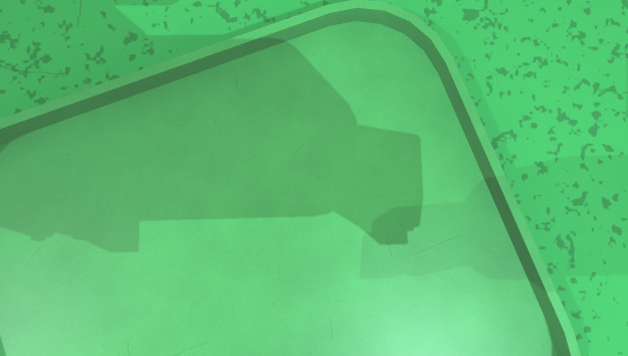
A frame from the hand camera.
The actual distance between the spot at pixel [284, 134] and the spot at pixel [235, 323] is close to 9 centimetres.
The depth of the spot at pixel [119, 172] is 22 centimetres.
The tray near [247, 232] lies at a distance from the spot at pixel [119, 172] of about 7 centimetres.
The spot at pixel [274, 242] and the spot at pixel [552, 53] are 17 centimetres apart.
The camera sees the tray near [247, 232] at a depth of 22 centimetres.
